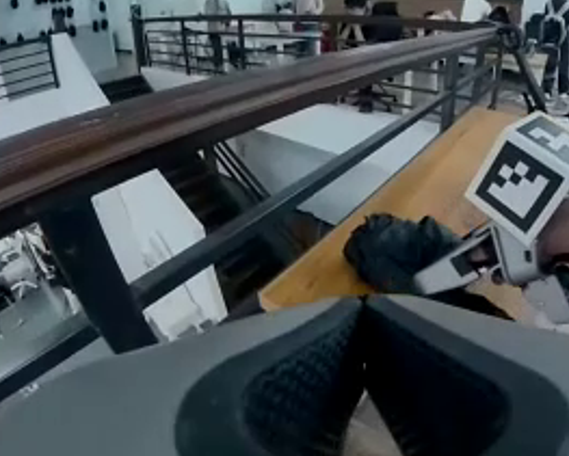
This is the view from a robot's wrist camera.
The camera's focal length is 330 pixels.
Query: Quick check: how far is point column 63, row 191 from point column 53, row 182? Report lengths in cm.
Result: 1.5 centimetres
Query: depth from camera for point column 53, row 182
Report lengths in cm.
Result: 30.6 centimetres
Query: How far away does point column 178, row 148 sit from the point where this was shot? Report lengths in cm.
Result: 39.2 centimetres
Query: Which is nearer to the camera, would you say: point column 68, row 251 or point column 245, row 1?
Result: point column 68, row 251
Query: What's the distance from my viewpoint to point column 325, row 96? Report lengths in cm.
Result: 54.5 centimetres
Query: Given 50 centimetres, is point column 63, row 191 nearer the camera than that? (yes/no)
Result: yes
